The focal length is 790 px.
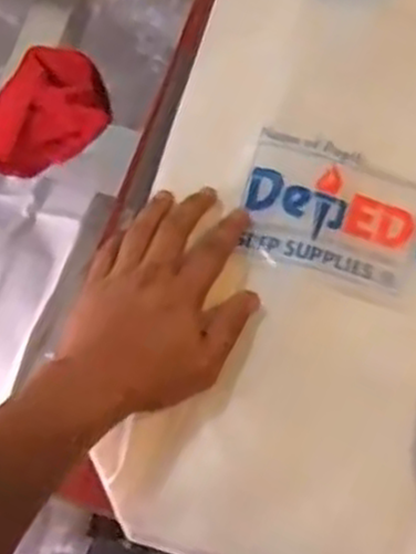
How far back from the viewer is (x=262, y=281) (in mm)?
554

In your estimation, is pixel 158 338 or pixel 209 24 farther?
pixel 209 24

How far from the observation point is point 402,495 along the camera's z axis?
0.516 metres

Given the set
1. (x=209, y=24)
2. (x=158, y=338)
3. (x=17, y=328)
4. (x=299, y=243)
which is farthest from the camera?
(x=17, y=328)

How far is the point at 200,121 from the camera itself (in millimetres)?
608

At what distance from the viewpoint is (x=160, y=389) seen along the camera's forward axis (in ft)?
1.644

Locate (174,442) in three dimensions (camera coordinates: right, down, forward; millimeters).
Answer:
(-23, 114, 535)

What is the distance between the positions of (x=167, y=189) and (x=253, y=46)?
132mm

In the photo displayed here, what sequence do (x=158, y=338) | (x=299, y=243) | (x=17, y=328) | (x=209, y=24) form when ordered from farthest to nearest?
(x=17, y=328), (x=209, y=24), (x=299, y=243), (x=158, y=338)

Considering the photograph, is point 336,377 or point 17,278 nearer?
point 336,377

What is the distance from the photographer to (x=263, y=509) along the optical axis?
52.6cm

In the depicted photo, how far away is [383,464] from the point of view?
52.5cm

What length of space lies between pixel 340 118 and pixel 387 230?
97 mm

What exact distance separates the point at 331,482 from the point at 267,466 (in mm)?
45

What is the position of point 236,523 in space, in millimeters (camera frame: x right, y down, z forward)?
(19, 167, 522)

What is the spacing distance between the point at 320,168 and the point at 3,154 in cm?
30.8

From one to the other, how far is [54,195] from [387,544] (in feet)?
2.138

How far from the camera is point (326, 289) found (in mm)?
551

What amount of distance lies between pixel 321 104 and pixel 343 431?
247 millimetres

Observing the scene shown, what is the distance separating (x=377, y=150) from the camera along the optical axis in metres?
0.598

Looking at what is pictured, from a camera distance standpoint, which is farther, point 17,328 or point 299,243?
point 17,328

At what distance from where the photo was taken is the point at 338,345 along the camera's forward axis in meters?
0.545

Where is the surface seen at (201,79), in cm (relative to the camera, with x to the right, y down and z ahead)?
(-0.4, -15.0, 61.7)
